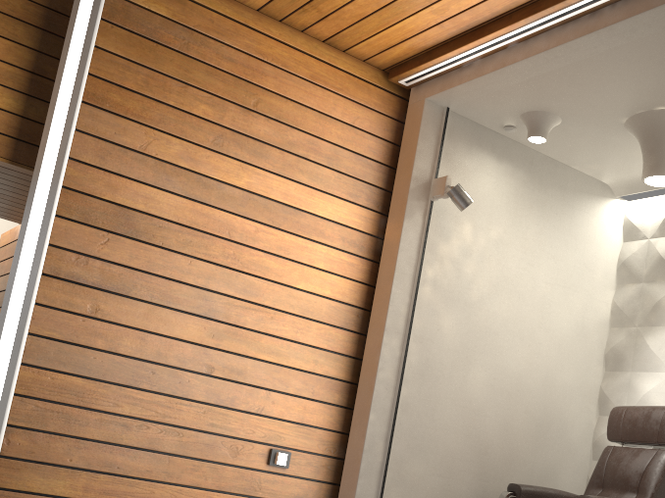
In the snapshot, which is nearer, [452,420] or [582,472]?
[452,420]

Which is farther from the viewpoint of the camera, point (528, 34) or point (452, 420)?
point (452, 420)

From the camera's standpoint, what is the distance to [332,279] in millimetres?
4563

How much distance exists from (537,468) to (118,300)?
2631 mm

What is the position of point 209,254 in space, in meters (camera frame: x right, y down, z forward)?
(-0.59, 0.03, 4.18)

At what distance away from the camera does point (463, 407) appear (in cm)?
474

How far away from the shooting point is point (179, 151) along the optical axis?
415 centimetres

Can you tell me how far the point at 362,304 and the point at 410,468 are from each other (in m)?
0.90

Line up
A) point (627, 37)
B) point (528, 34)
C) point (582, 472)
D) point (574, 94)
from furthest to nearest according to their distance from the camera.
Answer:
point (582, 472)
point (574, 94)
point (528, 34)
point (627, 37)

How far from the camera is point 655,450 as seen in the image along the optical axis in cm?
439

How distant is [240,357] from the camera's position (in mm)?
4216

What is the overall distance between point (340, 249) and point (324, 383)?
716 millimetres

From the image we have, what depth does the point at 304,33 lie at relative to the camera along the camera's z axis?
463 centimetres

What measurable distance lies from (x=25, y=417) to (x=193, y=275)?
1.02m

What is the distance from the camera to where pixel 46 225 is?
12.4ft

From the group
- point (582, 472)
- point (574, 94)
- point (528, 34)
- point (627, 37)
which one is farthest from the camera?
point (582, 472)

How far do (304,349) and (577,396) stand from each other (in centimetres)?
183

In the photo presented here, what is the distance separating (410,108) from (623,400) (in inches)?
84.0

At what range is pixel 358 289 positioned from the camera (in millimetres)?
4653

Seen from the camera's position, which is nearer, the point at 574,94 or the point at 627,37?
the point at 627,37

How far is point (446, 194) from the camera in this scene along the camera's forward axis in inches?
183

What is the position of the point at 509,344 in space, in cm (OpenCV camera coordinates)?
(100, 54, 497)

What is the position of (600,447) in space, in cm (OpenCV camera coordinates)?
(160, 119, 522)
